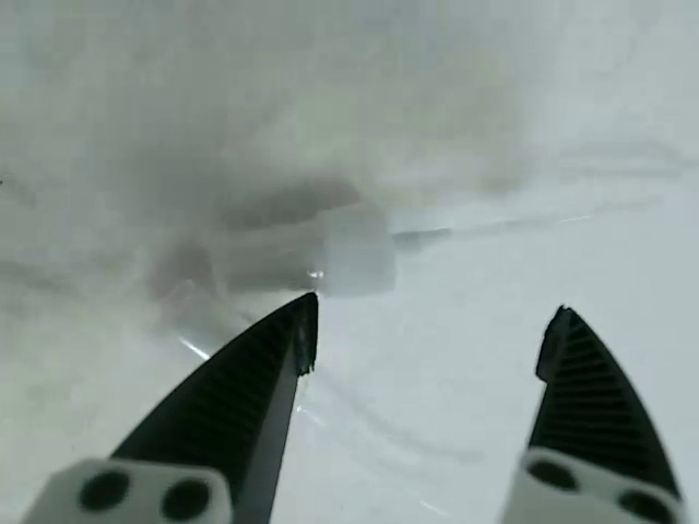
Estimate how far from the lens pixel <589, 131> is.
~15.7 cm
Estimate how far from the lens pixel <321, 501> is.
~18.5 cm
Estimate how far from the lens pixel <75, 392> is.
~13.9 cm
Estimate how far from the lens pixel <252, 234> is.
~13.5 cm
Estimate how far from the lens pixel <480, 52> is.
~13.8 cm
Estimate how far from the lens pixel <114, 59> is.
~11.1 cm
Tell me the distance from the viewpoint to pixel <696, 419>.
~23.8 cm
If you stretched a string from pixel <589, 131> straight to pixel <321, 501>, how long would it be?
~15.8 cm
